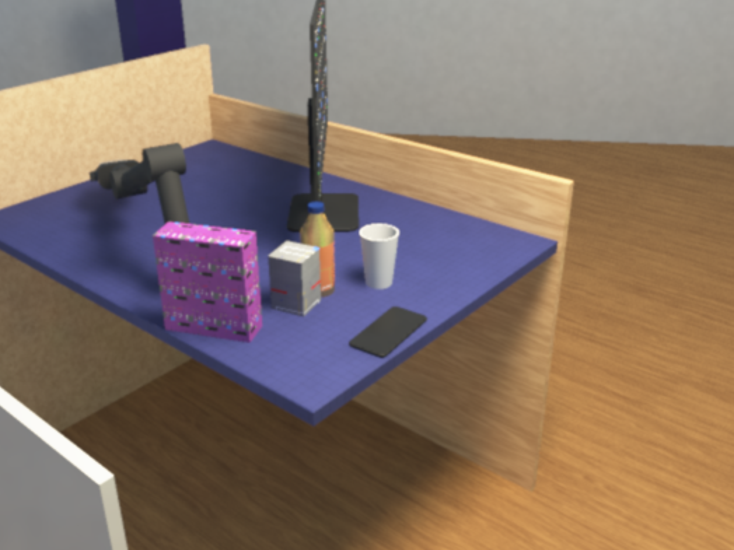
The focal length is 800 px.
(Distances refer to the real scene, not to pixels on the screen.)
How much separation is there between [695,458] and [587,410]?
32.0 centimetres

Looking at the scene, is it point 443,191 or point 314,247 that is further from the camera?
point 443,191

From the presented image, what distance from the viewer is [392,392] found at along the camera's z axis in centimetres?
235.5

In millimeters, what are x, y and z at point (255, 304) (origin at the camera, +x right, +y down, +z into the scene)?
(-202, 53, 1436)

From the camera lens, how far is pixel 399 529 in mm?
2020

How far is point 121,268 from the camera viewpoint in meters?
1.692

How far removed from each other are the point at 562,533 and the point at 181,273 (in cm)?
120.6

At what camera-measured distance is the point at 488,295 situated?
5.302 feet

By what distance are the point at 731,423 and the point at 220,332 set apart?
1.679 metres

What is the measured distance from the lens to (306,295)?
150.4 cm

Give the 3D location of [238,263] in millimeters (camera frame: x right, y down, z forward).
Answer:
(-220, -19, 1359)

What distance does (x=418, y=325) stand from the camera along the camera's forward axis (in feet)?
4.836

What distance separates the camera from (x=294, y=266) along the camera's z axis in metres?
1.469

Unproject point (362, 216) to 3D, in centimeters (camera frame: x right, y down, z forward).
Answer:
(-1.3, -14.3, 193.2)

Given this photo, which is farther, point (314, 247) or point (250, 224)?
point (250, 224)

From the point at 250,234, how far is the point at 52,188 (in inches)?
37.62

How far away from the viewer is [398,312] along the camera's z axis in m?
1.513

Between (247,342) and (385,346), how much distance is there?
0.250 meters

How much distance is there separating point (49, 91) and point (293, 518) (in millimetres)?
1259

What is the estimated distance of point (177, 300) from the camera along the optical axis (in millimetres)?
1431
